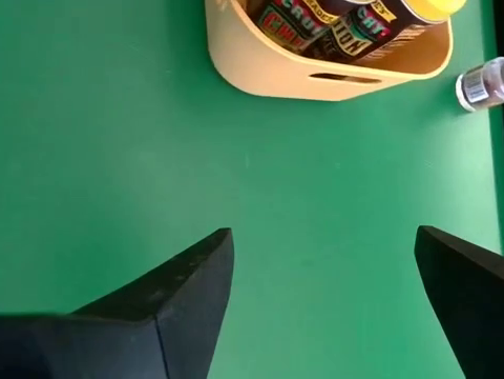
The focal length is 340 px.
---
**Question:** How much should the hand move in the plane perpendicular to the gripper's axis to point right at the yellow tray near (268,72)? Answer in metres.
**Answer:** Just 0.02 metres left and 0.05 metres up.

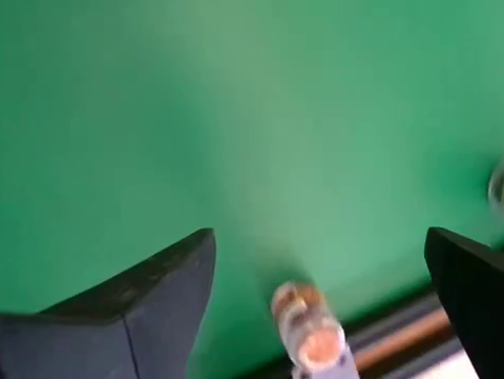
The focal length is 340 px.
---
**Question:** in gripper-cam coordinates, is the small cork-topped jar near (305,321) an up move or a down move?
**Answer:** The answer is down.

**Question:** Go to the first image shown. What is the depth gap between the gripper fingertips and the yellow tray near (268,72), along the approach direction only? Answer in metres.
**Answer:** 0.10 metres in the pointing direction.

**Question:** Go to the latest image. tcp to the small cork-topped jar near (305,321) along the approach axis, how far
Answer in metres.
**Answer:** About 0.09 metres.

